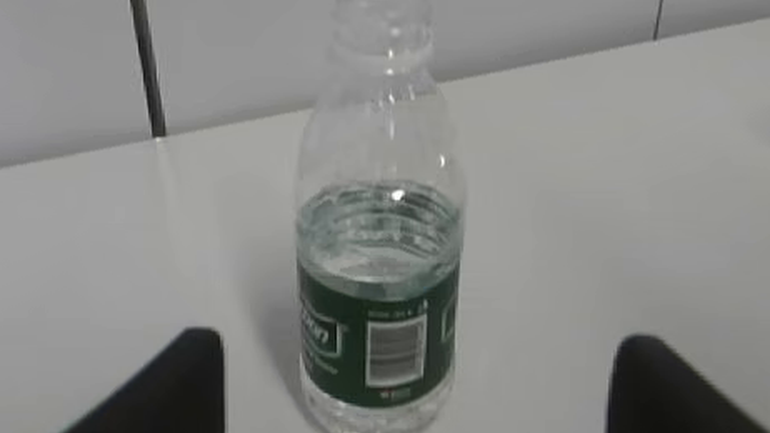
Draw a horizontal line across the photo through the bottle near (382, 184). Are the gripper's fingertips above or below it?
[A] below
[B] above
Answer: [A]
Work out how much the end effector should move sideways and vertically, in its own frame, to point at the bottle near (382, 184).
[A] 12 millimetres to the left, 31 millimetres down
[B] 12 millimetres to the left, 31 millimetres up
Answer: [A]
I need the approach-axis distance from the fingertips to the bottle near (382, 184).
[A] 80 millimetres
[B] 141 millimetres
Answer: [B]
